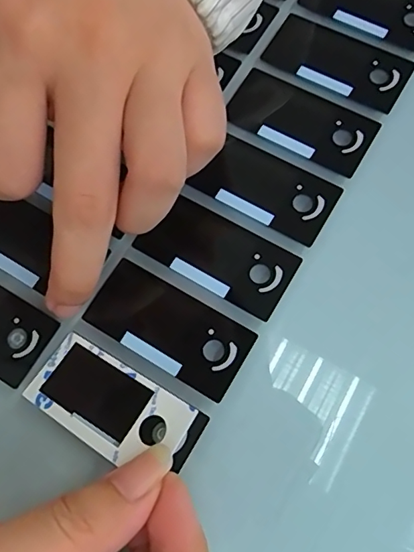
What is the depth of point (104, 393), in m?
0.157
